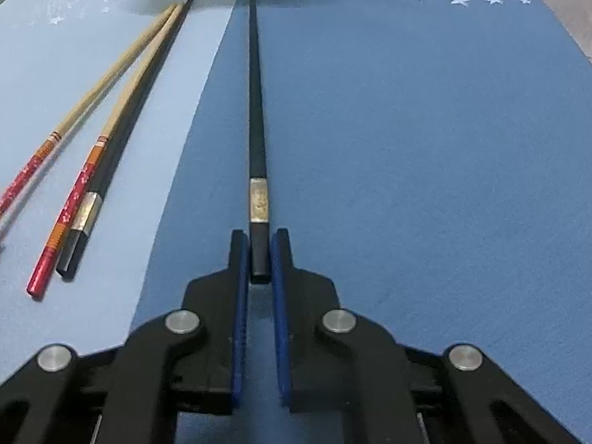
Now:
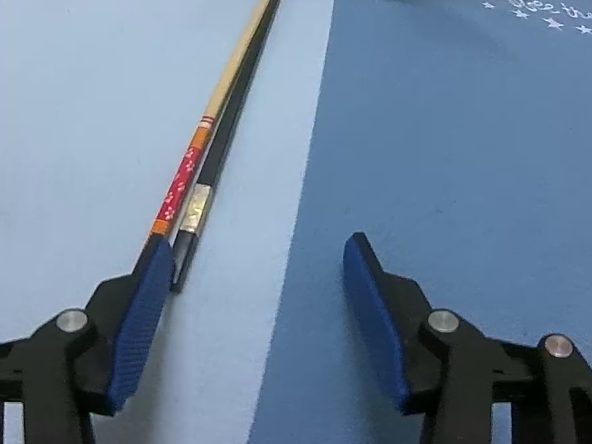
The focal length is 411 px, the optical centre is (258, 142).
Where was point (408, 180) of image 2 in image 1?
[268, 170]
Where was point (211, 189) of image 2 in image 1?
[99, 195]
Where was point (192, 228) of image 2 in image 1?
[81, 227]
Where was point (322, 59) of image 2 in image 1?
[209, 71]
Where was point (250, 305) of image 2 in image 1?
[122, 285]
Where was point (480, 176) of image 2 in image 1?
[343, 158]
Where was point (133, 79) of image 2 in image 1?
[54, 111]
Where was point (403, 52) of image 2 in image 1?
[286, 53]
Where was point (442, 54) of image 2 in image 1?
[325, 49]
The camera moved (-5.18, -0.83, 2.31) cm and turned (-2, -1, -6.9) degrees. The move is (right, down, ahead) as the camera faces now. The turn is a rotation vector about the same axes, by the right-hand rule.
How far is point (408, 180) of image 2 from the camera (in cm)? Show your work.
Match in image 1: (268, 170)
Lens distortion: too large to triangulate
Depth ≈ 15.0 cm
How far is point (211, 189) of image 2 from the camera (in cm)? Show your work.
Match in image 1: (99, 195)
Lens distortion: too large to triangulate
Depth ≈ 14.9 cm
